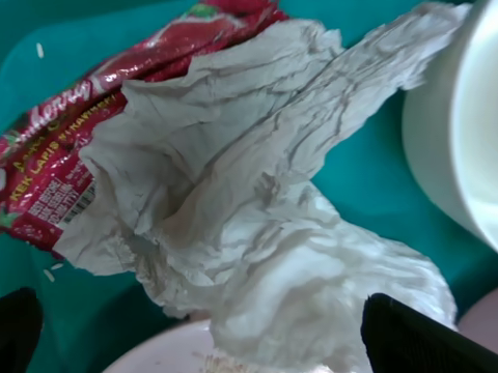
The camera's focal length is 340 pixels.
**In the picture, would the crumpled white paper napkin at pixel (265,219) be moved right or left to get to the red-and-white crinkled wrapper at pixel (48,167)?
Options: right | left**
left

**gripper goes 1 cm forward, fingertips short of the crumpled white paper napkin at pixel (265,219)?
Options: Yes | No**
Yes

